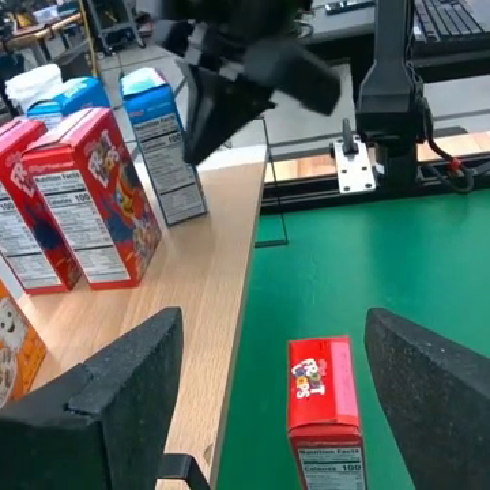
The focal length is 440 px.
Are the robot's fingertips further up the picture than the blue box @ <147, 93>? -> No.
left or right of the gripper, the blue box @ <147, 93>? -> I'd say left.
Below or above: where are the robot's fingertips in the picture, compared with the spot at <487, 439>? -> In the picture, the robot's fingertips are above the spot at <487, 439>.
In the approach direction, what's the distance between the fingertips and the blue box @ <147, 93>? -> 28.0 centimetres.
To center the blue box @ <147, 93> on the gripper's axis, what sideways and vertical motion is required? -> Go 8.2 centimetres left and 5.3 centimetres up.
